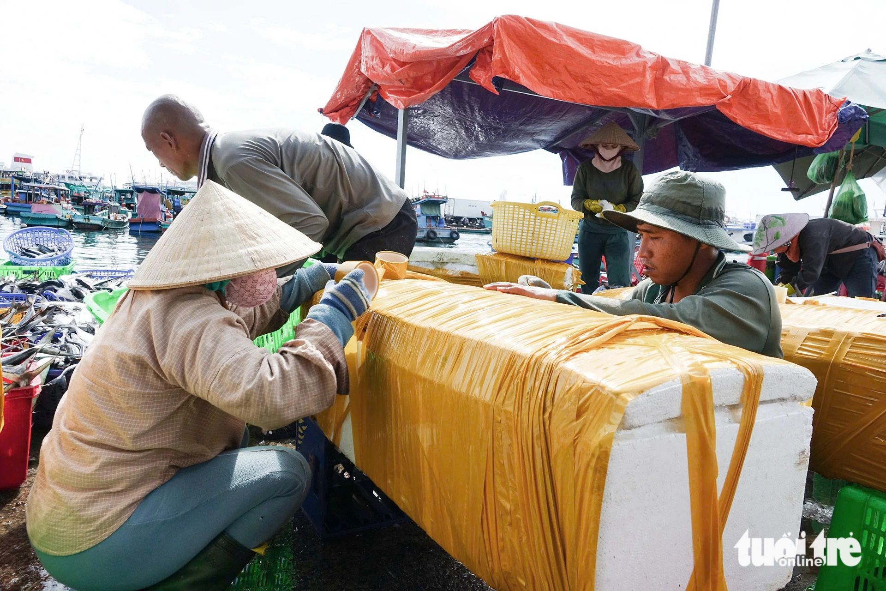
Is the conical straw hat @ [219, 243] at a shallower depth than the yellow plastic basket @ [534, 229]? yes
Say the depth of the spot at [518, 466]. (in meters) 1.02
The green bucket hat @ [682, 209] and the blue striped glove @ [342, 305]: which is further from the camera? green bucket hat
Distance of the spot at [404, 87] from camera < 4.7 m? yes
How far from the camera would you say the spot at [177, 271] is (meters)? 1.21
how far away is the conical straw hat @ [219, 243] from the blue striped glove @ [342, 305]
(in meters) 0.28
How far off is the spot at [582, 386] from whoever took this picture (meters)? 0.96
Based on this photo, what's the distance between the green bucket hat @ [682, 209] and the spot at [404, 87] (meters)? 1.81
